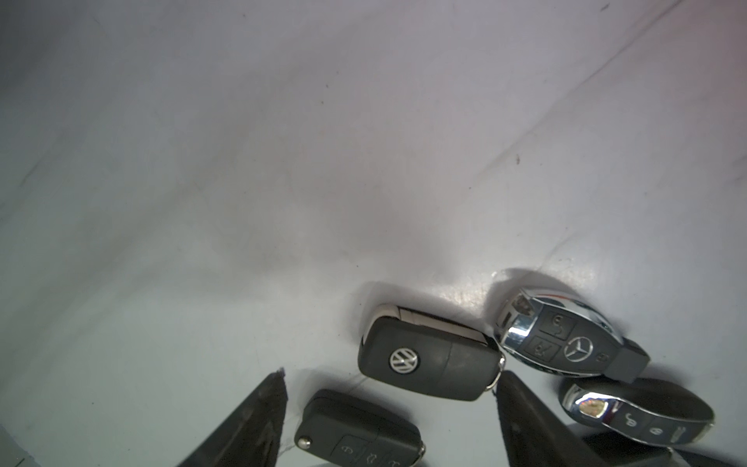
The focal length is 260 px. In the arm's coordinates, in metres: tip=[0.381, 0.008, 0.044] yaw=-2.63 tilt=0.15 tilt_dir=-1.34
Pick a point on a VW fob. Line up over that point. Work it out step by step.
VW fob: at (428, 358)
Going straight down, the gripper lands at: (382, 344)
Error right in the image ≈ 0.022 m
Error up in the image ≈ -0.009 m
Image right, in the arm's axes = (cos(yaw), sin(yaw)) = (cos(-2.63), sin(-2.63)) = (-0.872, -0.490)
Image up, in the arm's axes = (-sin(yaw), cos(yaw)) = (0.490, -0.872)
Move = error right × image right + error up × image up = 0.022 × (-0.872, -0.490) + (-0.009) × (0.490, -0.872) = (-0.024, -0.003) m
Goal = tip + move = (0.381, 0.008) + (-0.024, -0.003) = (0.357, 0.005) m
Length of the move = √((-0.024)² + (-0.003)²) = 0.024 m
Already lined up (within 0.02 m)? 0.024 ≥ 0.02, so no
